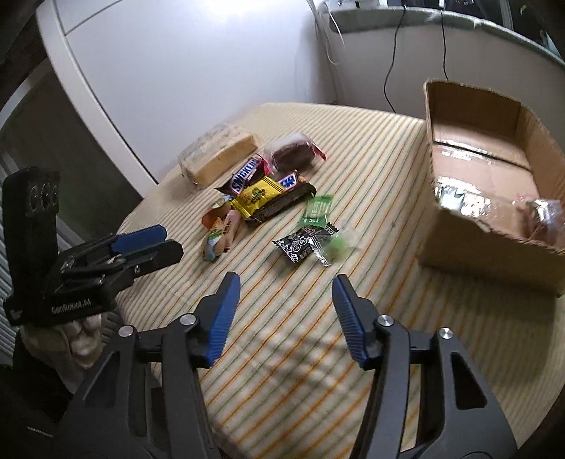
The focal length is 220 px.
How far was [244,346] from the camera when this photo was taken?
0.450ft

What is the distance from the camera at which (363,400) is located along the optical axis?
0.302 ft

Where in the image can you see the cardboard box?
(487, 176)

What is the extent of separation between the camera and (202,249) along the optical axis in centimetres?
21.1

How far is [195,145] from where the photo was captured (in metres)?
0.30

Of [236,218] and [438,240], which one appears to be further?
[236,218]

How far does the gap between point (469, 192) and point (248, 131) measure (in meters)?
0.29

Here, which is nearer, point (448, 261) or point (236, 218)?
point (448, 261)

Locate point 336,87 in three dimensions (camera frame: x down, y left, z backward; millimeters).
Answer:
(-446, -172, -601)

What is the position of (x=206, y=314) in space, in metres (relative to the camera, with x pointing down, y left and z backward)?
(0.037, 0.032, -0.080)

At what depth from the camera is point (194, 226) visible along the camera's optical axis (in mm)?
240

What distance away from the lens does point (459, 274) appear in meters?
0.12

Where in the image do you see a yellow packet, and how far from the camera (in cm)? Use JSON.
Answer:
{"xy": [257, 196], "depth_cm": 19.7}

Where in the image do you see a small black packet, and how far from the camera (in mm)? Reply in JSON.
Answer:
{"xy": [305, 243], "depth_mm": 170}

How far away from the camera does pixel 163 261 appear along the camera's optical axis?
0.14m

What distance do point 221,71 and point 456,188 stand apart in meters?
0.47

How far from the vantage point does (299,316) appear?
0.14m

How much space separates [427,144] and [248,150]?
0.24 meters

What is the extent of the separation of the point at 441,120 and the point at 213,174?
33.6cm

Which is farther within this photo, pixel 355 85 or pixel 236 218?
pixel 355 85
